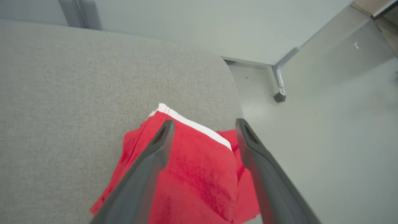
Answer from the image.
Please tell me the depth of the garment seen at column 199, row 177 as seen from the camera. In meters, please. Approximately 0.184 m.
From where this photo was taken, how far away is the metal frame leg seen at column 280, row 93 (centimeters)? Approximately 104.1 cm.
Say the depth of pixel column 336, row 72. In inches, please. Approximately 57.2 in.
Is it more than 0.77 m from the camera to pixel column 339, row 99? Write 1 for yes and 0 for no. 1
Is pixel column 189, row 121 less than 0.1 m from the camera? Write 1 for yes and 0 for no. 0
